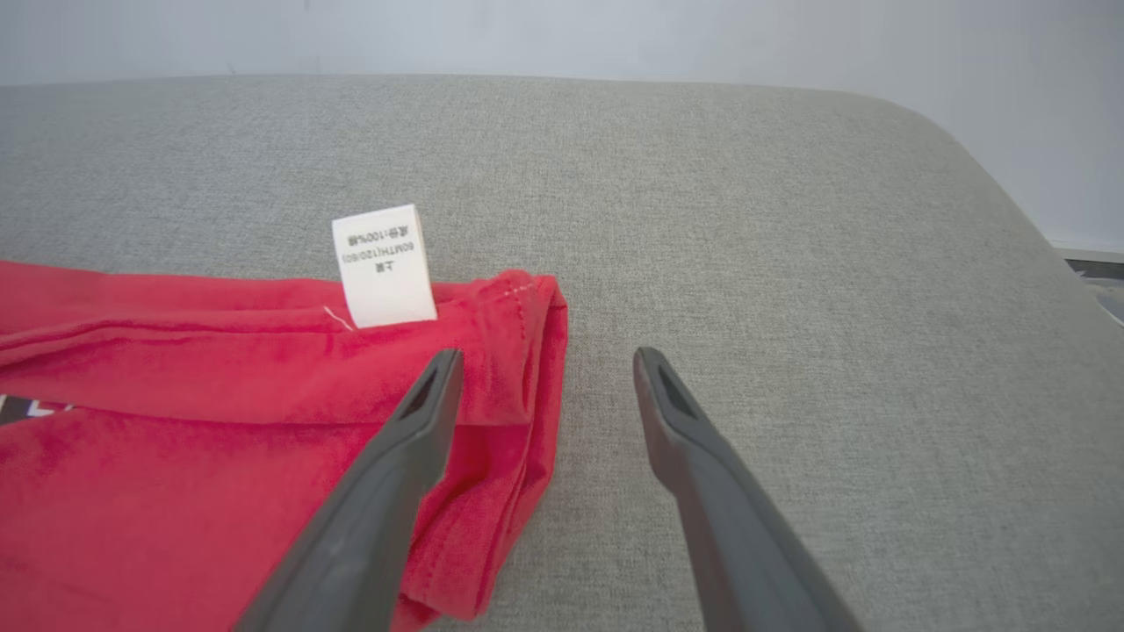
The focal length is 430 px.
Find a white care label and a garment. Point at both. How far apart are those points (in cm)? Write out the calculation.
White care label: at (380, 247), depth ≈ 12.1 cm
Garment: at (220, 389), depth ≈ 13.3 cm
Difference across the image ≈ 7.0 cm
Depth difference = 13.3 - 12.1 = 1.2 cm
Total distance = sqrt(difference across the image^2 + depth difference^2) = sqrt(7.0^2 + 1.2^2) = 7.1 cm
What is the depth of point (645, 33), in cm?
43.8
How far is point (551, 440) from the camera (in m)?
0.14
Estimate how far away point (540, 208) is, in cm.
21.1
